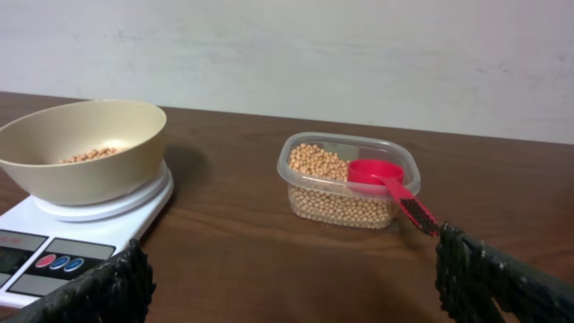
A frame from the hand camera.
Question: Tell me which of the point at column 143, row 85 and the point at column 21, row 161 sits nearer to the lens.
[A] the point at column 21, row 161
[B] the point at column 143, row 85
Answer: A

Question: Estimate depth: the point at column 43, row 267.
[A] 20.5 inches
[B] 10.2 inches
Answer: B

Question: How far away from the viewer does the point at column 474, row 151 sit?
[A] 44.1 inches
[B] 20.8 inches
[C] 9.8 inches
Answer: B

